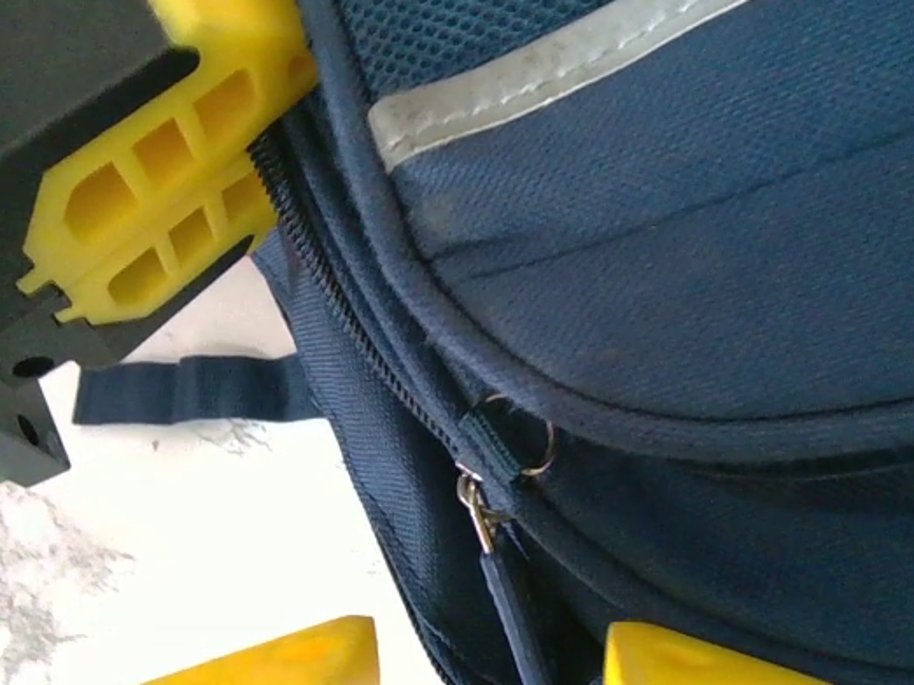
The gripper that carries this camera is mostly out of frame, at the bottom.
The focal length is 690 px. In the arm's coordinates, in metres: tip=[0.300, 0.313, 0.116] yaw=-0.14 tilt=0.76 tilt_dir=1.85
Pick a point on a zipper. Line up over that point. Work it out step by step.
Zipper: at (274, 160)
Where the gripper would land: (634, 613)
Offset right in the image ≈ -0.031 m
Offset up in the image ≈ 0.072 m
Image right, in the arm's axes = (cos(yaw), sin(yaw)) = (cos(-0.14), sin(-0.14)) = (0.990, -0.140)
Image up, in the arm's axes = (-sin(yaw), cos(yaw)) = (0.140, 0.990)
Move = offset right × image right + offset up × image up = -0.031 × (0.990, -0.140) + 0.072 × (0.140, 0.990) = (-0.021, 0.076) m
Goal = tip + move = (0.300, 0.313) + (-0.021, 0.076) = (0.279, 0.389) m
Length of the move = √((-0.021)² + 0.076²) = 0.079 m
Lined up before the move (within 0.02 m)? 0.079 ≥ 0.02, so no
